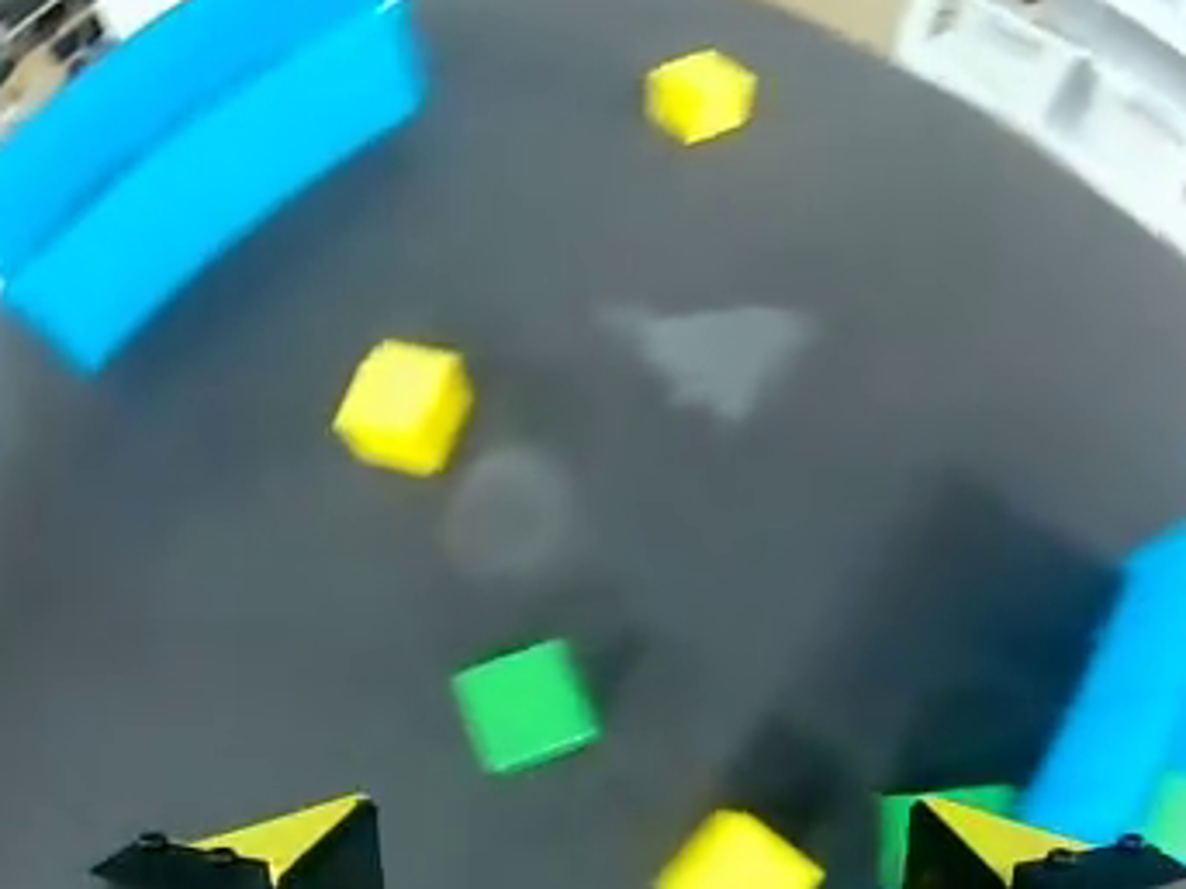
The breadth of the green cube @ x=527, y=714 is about 1.3 inches.
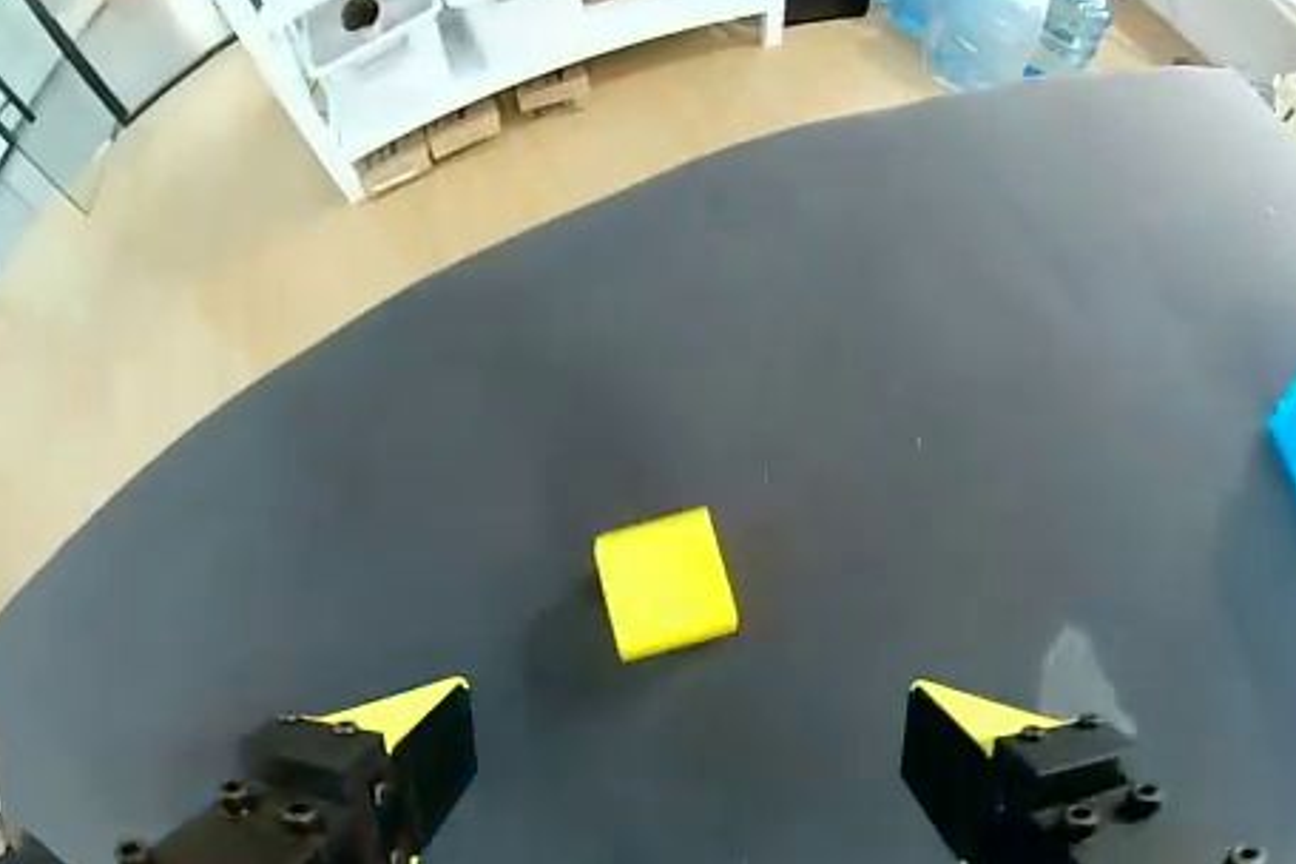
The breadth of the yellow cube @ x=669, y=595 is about 1.2 inches.
